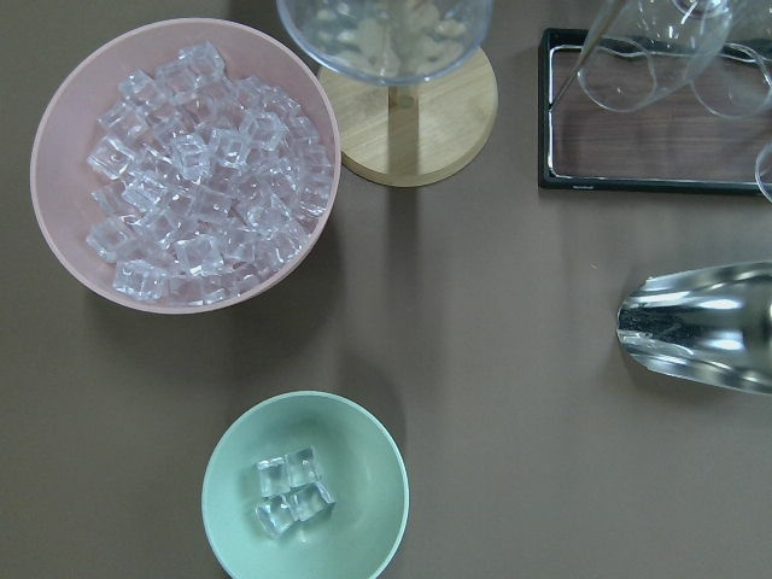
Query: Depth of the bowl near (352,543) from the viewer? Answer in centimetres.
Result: Roughly 40.3 cm.
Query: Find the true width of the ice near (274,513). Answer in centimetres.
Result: Roughly 2.2 cm.
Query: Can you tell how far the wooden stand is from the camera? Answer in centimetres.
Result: Roughly 45.0 cm.
